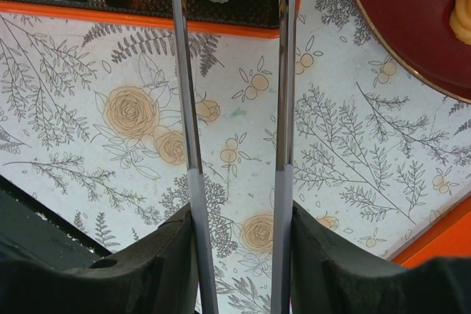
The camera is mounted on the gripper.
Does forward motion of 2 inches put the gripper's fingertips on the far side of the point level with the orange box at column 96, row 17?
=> nope
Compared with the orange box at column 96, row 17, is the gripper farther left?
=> nope
